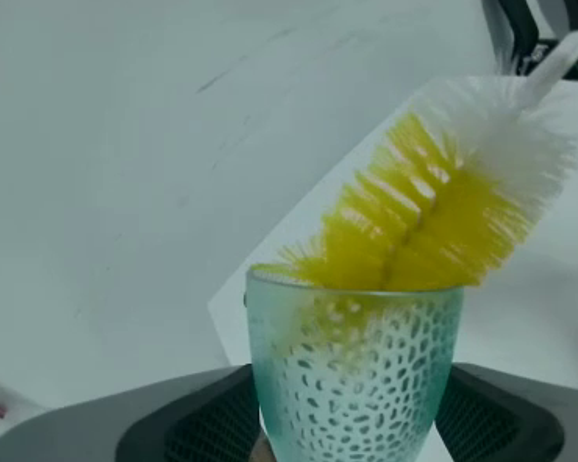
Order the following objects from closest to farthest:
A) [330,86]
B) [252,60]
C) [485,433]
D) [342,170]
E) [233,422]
1. [485,433]
2. [233,422]
3. [342,170]
4. [252,60]
5. [330,86]

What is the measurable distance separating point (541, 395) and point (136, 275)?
750 mm

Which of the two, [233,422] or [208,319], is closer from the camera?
[233,422]

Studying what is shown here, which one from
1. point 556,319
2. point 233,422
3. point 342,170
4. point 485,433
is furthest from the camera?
point 342,170

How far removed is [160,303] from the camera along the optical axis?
656 millimetres

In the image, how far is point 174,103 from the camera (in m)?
0.531

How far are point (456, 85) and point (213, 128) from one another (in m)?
0.653

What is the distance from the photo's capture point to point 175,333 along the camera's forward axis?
0.702m

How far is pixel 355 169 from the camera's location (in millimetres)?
476

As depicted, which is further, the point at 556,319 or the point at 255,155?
the point at 255,155

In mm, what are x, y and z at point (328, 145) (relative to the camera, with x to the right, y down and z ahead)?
(121, -278, 742)

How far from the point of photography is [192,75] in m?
0.525

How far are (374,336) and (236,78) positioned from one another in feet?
2.247

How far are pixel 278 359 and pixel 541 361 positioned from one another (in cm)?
24.3

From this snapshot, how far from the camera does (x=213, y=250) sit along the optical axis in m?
0.686

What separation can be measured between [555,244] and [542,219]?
40 millimetres

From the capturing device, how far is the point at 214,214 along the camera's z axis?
0.659 metres

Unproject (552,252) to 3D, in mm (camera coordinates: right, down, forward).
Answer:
(286, 16, 160)

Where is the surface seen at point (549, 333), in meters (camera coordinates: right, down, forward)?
(0.238, 0.093, 0.123)

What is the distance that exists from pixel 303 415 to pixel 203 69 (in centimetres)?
68.8

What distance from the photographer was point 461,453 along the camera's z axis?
44mm

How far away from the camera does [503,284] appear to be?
0.180 metres

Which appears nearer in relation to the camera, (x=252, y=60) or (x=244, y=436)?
(x=244, y=436)
